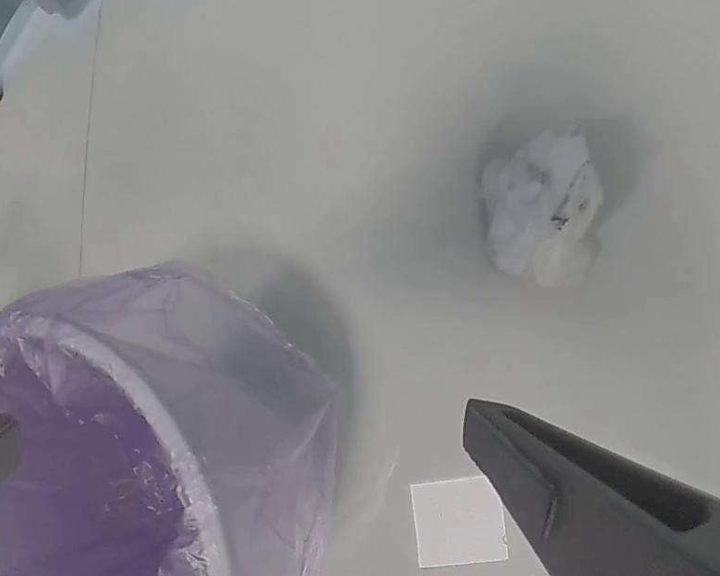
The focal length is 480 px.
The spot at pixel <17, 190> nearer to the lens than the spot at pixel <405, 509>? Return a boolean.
false
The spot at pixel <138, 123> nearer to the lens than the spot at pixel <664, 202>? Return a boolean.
false
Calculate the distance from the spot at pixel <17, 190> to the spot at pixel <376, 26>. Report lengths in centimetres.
49.4 cm
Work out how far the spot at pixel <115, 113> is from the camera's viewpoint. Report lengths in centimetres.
50.0 cm
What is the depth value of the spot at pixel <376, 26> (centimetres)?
45.0 cm
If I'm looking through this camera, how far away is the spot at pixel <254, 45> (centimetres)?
47.6 cm
